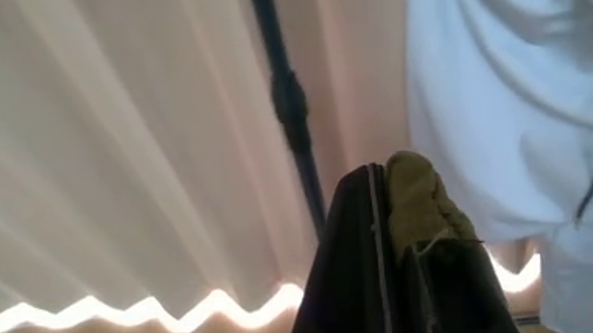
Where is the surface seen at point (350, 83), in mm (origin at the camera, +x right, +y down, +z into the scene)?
(83, -125, 785)

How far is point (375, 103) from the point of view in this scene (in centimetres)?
78.5

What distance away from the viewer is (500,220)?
0.62 metres

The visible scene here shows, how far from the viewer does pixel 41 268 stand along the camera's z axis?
1128mm

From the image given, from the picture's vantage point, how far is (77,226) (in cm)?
102.2

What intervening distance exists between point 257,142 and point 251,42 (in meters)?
0.25

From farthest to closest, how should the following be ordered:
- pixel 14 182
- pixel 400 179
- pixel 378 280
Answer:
pixel 14 182
pixel 400 179
pixel 378 280

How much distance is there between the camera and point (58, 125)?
2.683ft

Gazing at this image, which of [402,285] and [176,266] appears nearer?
[402,285]

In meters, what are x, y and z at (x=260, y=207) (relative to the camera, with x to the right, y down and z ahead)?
(-0.072, 0.084, 1.041)

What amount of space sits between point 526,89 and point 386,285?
1.641ft

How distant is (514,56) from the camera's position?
523 millimetres

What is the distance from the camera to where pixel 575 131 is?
19.56 inches

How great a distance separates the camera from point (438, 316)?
0.08 meters

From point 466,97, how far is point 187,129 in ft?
1.39

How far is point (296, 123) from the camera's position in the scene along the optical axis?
1.673ft

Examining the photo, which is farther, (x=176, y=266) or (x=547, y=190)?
(x=176, y=266)

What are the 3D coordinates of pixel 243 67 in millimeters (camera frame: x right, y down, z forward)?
(-69, -129, 694)

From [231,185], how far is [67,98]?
29.8 cm

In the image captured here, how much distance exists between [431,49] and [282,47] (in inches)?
8.25

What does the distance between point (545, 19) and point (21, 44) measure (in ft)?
2.07

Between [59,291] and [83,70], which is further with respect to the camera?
[59,291]

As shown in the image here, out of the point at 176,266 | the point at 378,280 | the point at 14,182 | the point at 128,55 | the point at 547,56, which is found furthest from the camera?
the point at 176,266
